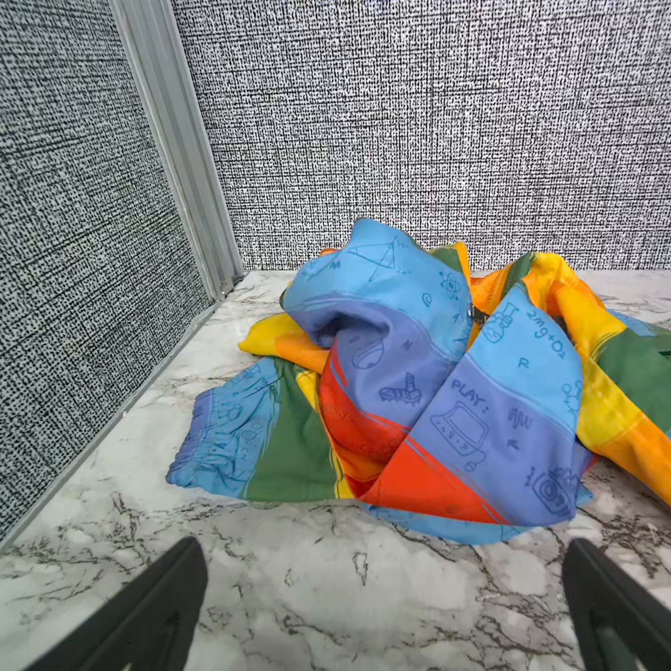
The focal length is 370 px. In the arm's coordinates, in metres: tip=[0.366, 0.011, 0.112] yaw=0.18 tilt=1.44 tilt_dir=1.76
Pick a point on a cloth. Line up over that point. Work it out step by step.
Cloth: pixel (469, 407)
Where the gripper would land: below the image
Offset right in the image: about 0.044 m
Offset up in the image: about 0.087 m
Image right, in the arm's axes = (cos(yaw), sin(yaw)) = (cos(0.18), sin(0.18)) = (0.984, 0.179)
Image up, in the arm's axes = (-sin(yaw), cos(yaw)) = (-0.179, 0.984)
Move = offset right * image right + offset up * image up = 0.044 * (0.984, 0.179) + 0.087 * (-0.179, 0.984) = (0.028, 0.093) m
Target = tip + move = (0.366, 0.011) + (0.028, 0.093) = (0.394, 0.104) m
Length of the move = sqrt(0.028^2 + 0.093^2) = 0.097 m
Lined up to begin with (within 0.02 m)? 0.097 >= 0.02, so no
